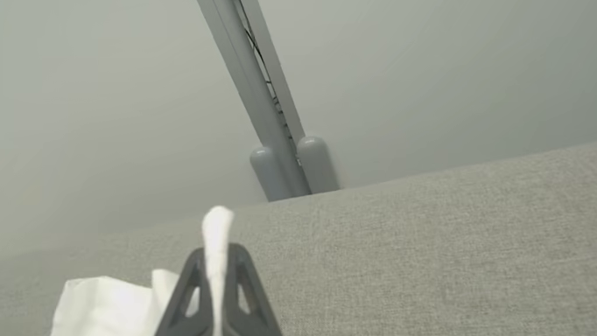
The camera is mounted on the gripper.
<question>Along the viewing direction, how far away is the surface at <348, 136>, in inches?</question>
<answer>I'd estimate 23.2 inches.</answer>
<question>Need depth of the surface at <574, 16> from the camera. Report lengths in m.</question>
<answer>Approximately 0.489 metres.</answer>
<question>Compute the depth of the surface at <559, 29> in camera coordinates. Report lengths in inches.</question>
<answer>That's 19.6 inches.</answer>
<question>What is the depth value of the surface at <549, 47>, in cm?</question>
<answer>50.8 centimetres, roughly.</answer>
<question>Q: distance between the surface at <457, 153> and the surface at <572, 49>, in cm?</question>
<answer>They're about 15.3 centimetres apart.</answer>
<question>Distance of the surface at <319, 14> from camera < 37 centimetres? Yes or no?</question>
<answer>no</answer>
